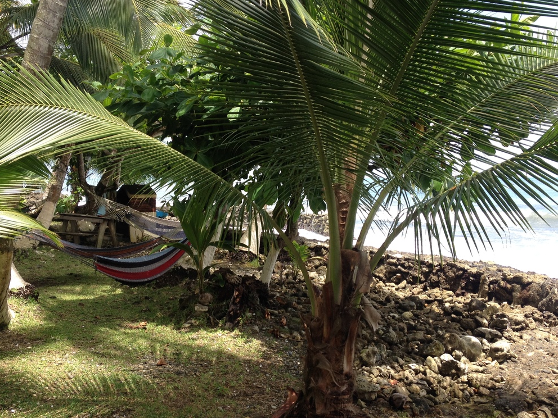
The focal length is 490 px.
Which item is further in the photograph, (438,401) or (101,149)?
(438,401)

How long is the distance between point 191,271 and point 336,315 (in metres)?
3.50

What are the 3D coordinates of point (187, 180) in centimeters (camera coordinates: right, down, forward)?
(-40, -12, 211)

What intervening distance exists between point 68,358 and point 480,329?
3150mm

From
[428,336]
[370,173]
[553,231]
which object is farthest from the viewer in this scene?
[553,231]

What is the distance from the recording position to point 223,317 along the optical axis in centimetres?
421

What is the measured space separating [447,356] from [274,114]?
7.56ft

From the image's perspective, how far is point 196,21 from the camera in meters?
1.78

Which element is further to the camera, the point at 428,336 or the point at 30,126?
the point at 428,336

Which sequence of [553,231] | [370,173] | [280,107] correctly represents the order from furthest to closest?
[553,231] > [370,173] > [280,107]

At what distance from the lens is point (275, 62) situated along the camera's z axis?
1.75 metres

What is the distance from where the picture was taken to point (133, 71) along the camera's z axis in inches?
111

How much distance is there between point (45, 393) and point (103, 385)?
12.2 inches

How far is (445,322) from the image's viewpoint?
14.1 ft

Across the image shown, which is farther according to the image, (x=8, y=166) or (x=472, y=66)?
(x=8, y=166)

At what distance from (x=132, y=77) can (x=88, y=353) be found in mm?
1892

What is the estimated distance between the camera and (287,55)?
170 cm

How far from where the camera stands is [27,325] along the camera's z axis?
3819mm

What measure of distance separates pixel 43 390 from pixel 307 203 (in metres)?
1.84

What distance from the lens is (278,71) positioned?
175cm

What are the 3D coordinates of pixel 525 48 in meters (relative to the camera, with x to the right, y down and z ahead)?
(1.22, -0.80, 2.48)

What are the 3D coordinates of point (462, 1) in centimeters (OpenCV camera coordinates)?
(58, -65, 156)

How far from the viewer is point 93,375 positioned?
2.95 m
